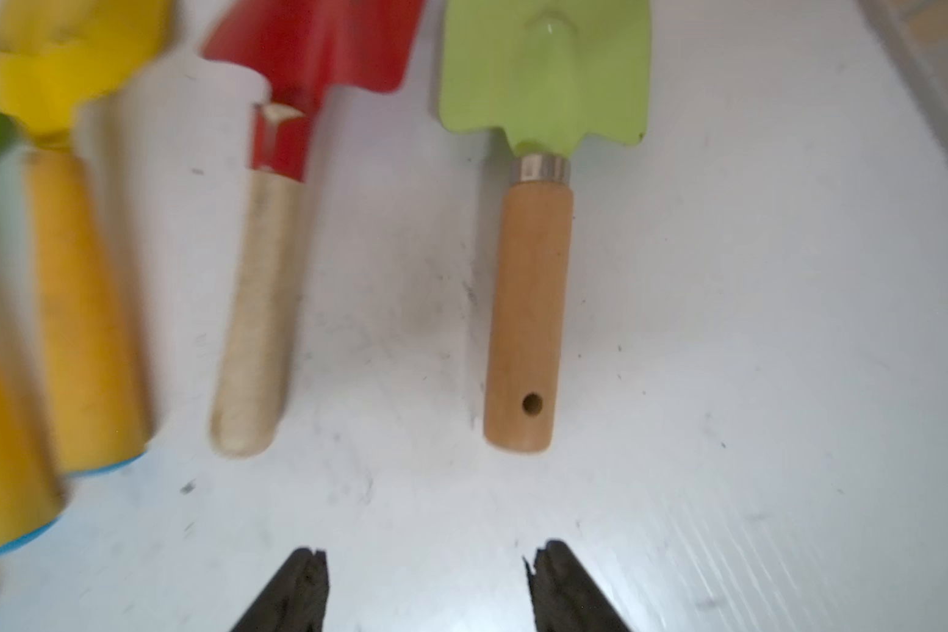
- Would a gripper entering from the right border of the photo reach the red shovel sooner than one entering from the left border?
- No
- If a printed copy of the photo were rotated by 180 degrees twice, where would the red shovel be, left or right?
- Left
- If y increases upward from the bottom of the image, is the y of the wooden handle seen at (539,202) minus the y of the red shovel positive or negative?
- Negative
